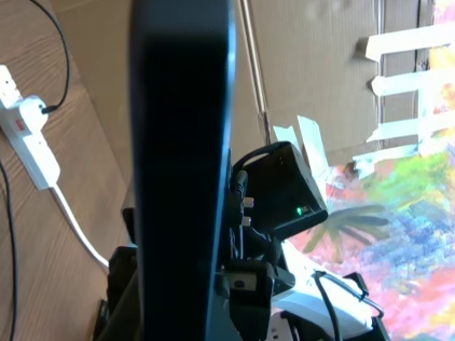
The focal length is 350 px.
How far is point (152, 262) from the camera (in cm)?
5.7
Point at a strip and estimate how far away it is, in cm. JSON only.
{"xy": [400, 128], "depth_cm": 98.1}
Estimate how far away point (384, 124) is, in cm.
97.2
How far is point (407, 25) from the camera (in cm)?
84.1
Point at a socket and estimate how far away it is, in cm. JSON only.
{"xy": [17, 111], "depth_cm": 50.4}
